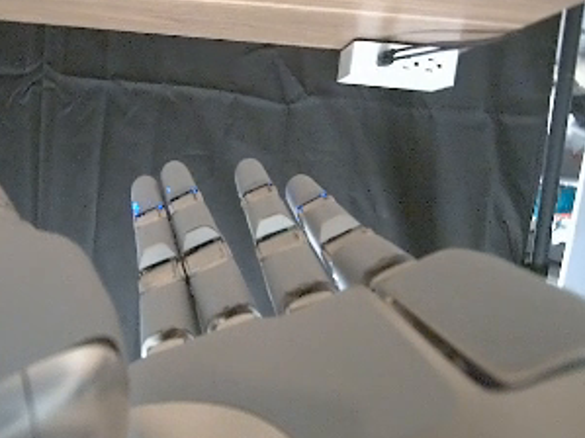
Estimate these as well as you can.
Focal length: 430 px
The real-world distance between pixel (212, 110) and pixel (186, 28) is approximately twelve centimetres.
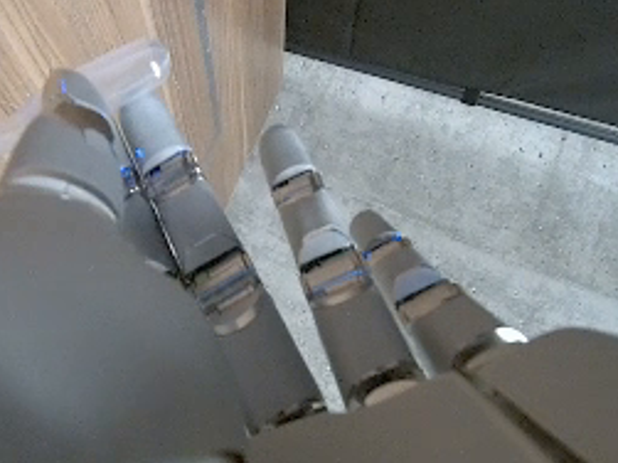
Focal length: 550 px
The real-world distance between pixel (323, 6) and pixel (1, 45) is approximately sixty-eight centimetres.
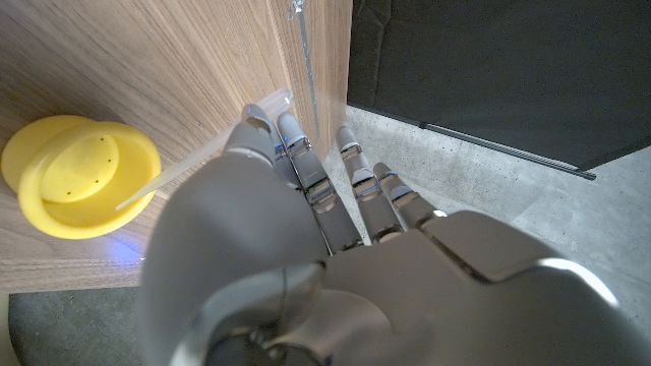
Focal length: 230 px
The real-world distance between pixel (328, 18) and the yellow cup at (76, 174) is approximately fifty-one centimetres.
